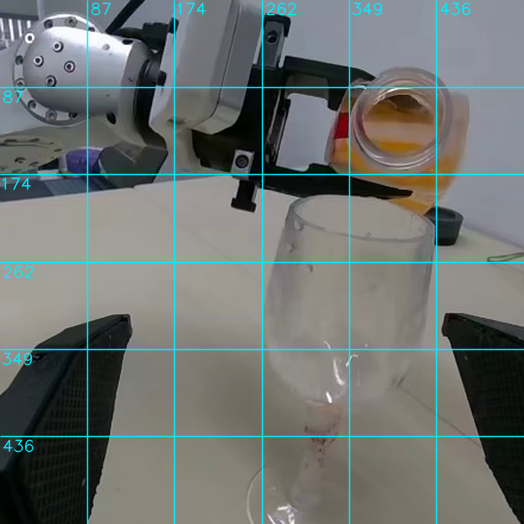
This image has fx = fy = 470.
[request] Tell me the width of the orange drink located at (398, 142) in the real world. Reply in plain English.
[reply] Best guess: 6 cm.
